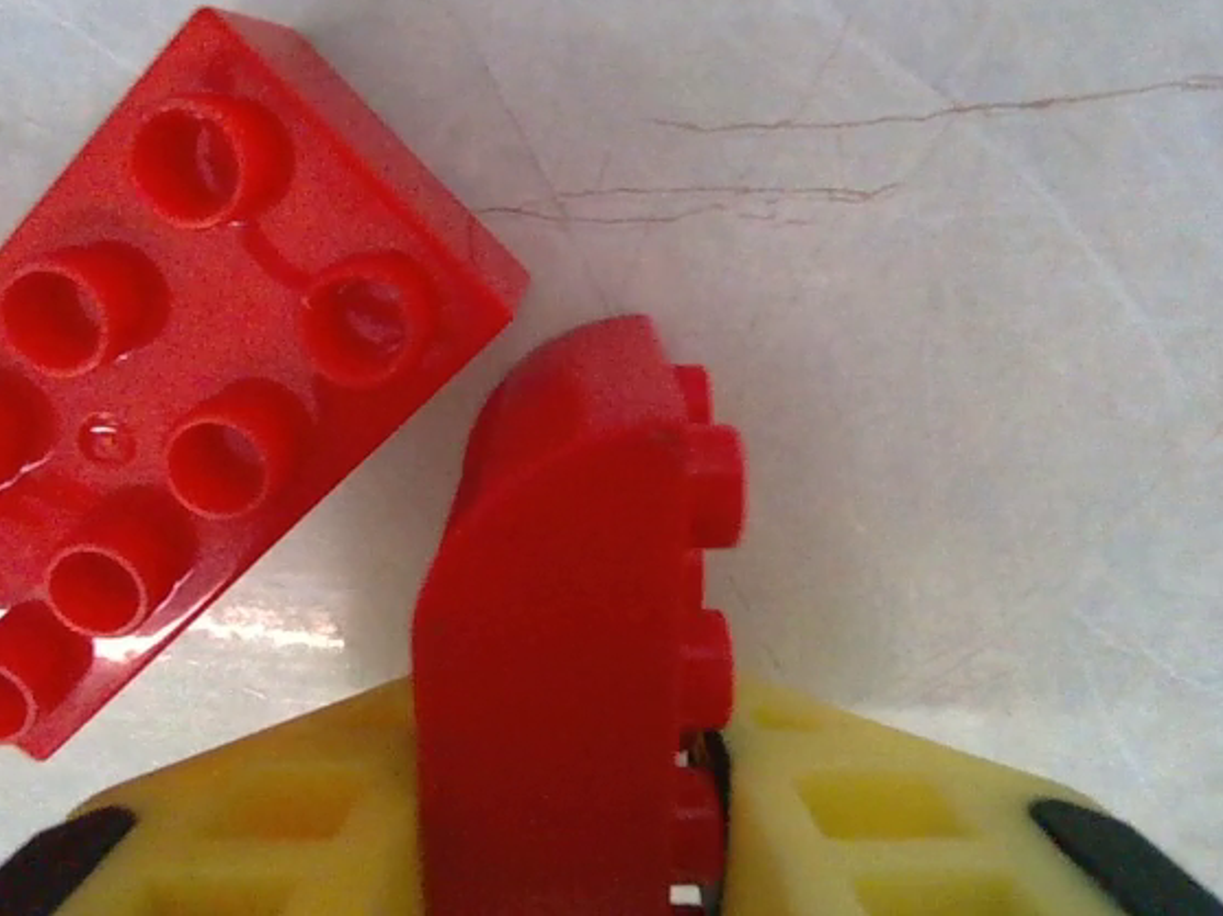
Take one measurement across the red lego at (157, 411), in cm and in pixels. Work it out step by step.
True span ≈ 3.1 cm
Endpoints: (1, 248), (277, 536)
Span in pixels = √((277 - 1)² + (536 - 248)²) = 399 px
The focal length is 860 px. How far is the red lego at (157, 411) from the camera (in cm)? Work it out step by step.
Distance = focal length × true span / span in pixels = 860 × 3.1 / 399 = 6.7 cm
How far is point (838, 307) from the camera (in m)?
0.08
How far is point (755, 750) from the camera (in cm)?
7.1
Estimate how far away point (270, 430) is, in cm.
6.5
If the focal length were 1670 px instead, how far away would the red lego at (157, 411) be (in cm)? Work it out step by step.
Distance = focal length × true span / span in pixels = 1670 × 3.1 / 399 = 13.0 cm
